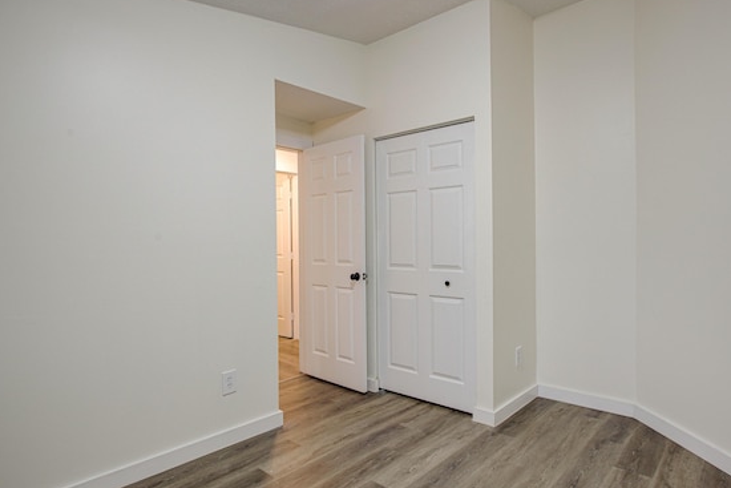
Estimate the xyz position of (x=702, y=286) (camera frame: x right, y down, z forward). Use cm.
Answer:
(187, 24, 225)

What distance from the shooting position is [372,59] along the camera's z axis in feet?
11.3

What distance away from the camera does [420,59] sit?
3.09 meters

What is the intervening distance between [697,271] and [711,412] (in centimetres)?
76

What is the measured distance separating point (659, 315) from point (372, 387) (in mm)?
2134

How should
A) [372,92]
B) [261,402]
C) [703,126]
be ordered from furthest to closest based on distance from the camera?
[372,92] → [261,402] → [703,126]

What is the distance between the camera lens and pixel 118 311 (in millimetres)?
2282

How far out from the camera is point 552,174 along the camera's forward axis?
10.2 feet

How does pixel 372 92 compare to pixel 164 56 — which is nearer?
pixel 164 56

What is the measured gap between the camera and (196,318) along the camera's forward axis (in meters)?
2.54

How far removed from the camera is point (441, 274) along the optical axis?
304 centimetres

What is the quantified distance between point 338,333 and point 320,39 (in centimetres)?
232

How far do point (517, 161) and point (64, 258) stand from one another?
2.77m

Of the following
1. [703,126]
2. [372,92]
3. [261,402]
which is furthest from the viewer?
[372,92]

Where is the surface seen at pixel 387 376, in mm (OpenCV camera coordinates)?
(185, 1081, 3434)

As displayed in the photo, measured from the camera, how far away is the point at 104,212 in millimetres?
2244

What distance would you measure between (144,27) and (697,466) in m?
3.81

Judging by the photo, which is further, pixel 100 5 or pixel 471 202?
pixel 471 202

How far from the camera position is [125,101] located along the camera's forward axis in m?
2.31

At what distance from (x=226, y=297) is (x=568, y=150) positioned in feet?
8.42

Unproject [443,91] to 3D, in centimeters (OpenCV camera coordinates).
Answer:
(55, -108, 295)

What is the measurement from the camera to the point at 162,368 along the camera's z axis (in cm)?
241

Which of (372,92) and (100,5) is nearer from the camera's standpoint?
(100,5)
